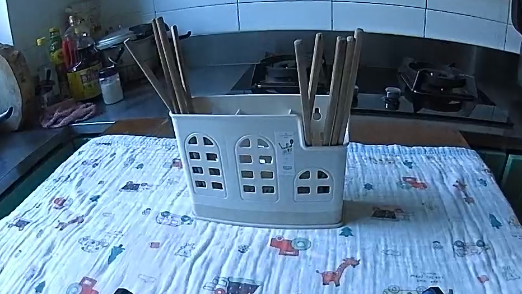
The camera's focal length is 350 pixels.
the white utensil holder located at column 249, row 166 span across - 19 cm
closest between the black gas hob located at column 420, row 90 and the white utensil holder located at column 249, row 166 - The white utensil holder
